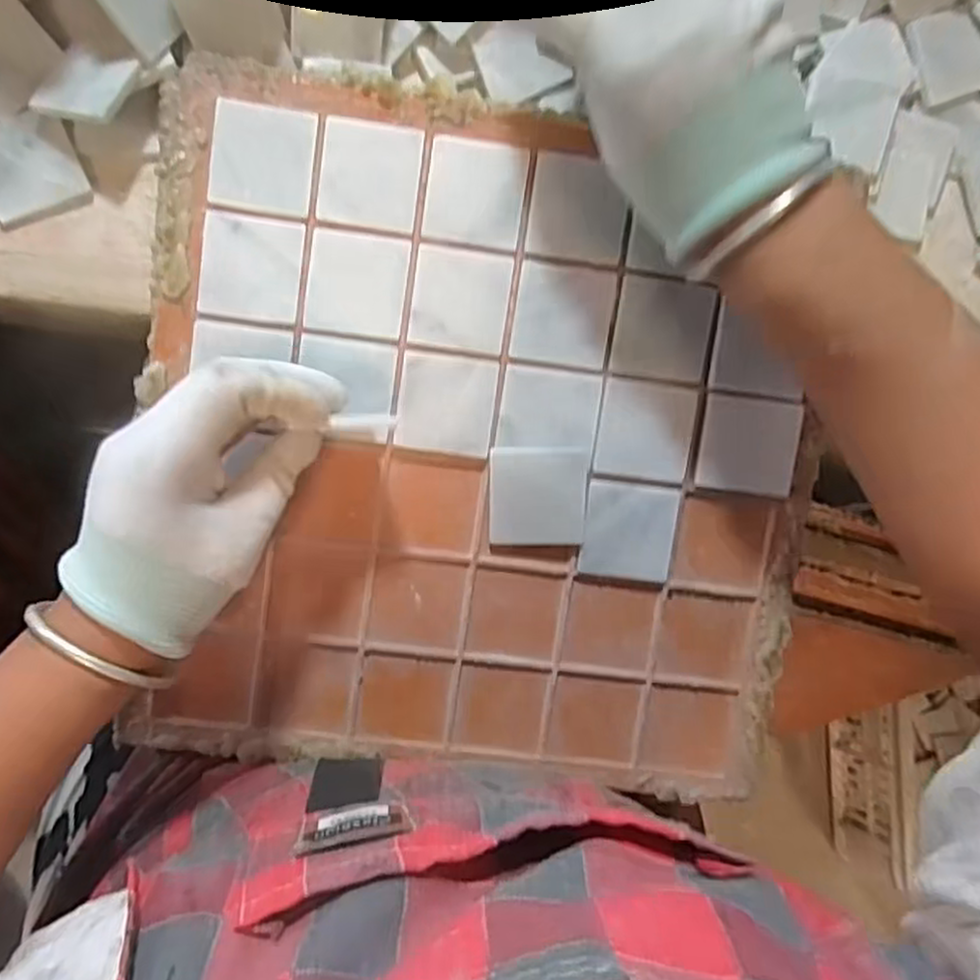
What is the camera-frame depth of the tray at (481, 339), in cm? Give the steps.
Edge pixels: (458, 92), (458, 751)
Real size across the line of sight ≈ 33.3 cm
Size in pixels = 751 - 92 = 659 px
Focal length ≈ 730 px
Depth = focal length · real size / size in pixels = 730 · 33.3 / 659 = 36.9 cm
